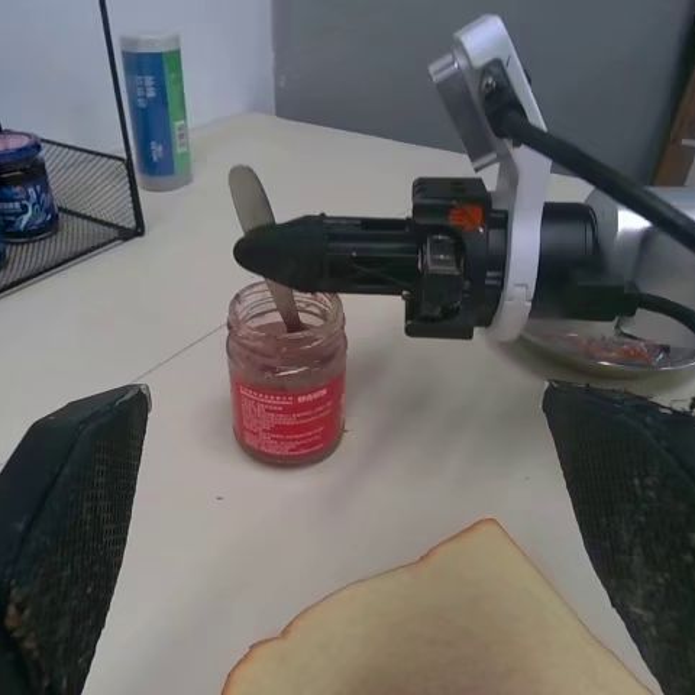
Physically, the jam is about 8.7 cm in length.
Side to side, the width of the jam is about 5.3 cm.
The estimated depth of the jam from the camera is 24.5 cm.
